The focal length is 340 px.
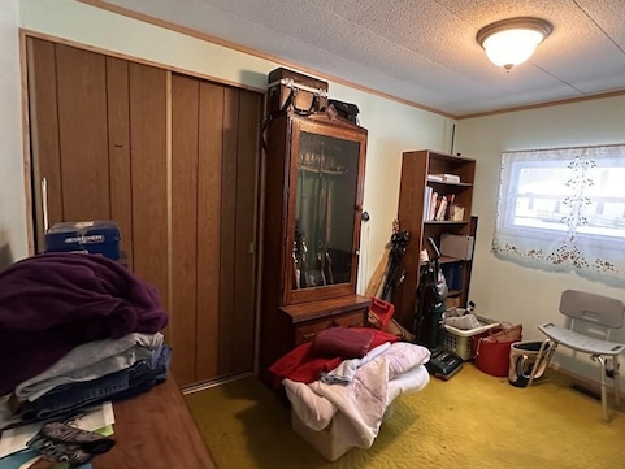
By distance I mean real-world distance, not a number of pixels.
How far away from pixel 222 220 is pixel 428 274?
5.89ft

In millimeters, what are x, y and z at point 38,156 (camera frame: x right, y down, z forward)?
(-1342, -387, 1821)

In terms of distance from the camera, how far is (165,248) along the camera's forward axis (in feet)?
7.26

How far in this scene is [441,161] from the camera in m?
3.34

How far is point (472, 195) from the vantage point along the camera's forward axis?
3.31m

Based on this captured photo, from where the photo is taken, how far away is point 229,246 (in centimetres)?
243

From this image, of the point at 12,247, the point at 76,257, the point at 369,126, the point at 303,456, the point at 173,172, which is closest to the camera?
the point at 76,257

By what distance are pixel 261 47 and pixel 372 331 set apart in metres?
1.94

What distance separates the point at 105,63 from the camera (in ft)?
6.29

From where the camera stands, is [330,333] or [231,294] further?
[231,294]

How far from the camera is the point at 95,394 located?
0.97 metres

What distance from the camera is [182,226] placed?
2255 millimetres

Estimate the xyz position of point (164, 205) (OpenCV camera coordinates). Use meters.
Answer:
(-0.89, -0.17, 2.17)

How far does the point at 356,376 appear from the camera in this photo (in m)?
1.74

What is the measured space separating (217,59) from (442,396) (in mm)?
2737

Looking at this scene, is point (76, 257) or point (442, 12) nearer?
point (76, 257)

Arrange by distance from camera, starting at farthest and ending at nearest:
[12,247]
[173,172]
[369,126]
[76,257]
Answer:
1. [369,126]
2. [173,172]
3. [12,247]
4. [76,257]

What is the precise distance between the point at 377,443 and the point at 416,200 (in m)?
1.93

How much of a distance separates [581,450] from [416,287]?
5.01 feet

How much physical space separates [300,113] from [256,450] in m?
1.96

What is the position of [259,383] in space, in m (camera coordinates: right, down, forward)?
(-0.37, 1.09, 2.53)

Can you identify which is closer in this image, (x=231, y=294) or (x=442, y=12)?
(x=442, y=12)

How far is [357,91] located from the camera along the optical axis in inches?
110
